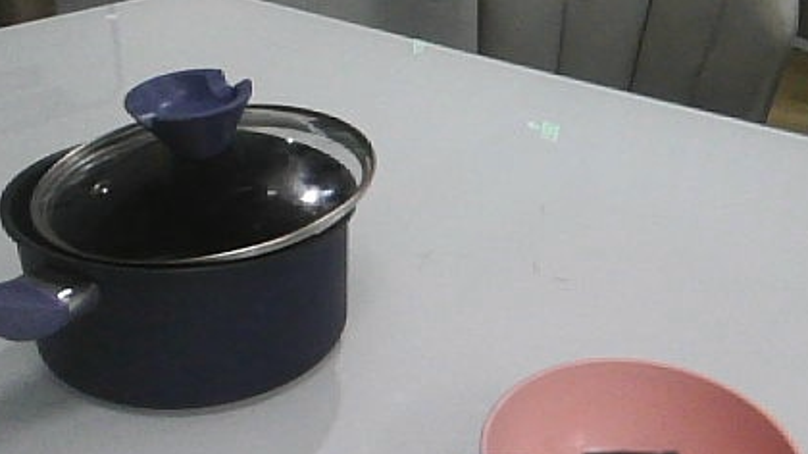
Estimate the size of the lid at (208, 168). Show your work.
Actual span ≈ 16.5 cm
Edge pixels: (50, 168), (374, 168)
Apparent span = 374 - 50 = 324 px
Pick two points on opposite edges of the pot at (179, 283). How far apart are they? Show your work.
Actual span ≈ 15.2 cm
Edge pixels: (100, 396), (214, 106)
Apparent span = sqrt((214 - 100)^2 + (396 - 106)^2) = 312 px
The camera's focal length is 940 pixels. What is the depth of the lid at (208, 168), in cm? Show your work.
Distance = focal length * actual span / apparent span = 940 * 16.5 / 324 = 47.9 cm
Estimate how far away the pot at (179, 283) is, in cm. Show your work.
Distance = focal length * actual span / apparent span = 940 * 15.2 / 312 = 45.8 cm
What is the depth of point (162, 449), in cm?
44.9
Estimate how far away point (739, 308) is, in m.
0.618
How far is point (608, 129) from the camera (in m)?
0.881
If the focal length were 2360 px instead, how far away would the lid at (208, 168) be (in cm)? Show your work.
Distance = focal length * actual span / apparent span = 2360 * 16.5 / 324 = 120.2 cm
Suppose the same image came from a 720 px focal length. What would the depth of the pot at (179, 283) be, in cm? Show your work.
Distance = focal length * actual span / apparent span = 720 * 15.2 / 312 = 35.1 cm
